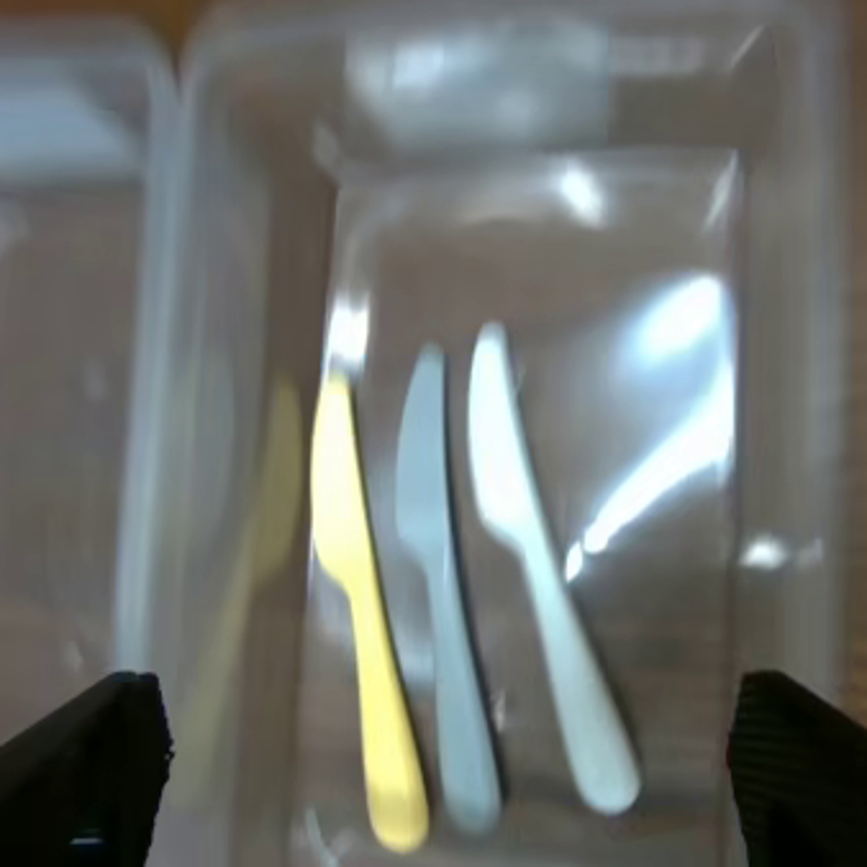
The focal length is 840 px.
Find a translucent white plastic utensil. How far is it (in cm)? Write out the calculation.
Pixel: (504, 478)
Edge pixels: (473, 361), (611, 812)
Apparent size = √((611 − 473)² + (812 − 361)²) = 472 px
Real size ≈ 17.0 cm
Depth = focal length × real size ÷ apparent size = 840 × 17.0 ÷ 472 = 30.3 cm
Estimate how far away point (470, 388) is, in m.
0.321
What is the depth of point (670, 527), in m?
0.301
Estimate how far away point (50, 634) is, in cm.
36.0
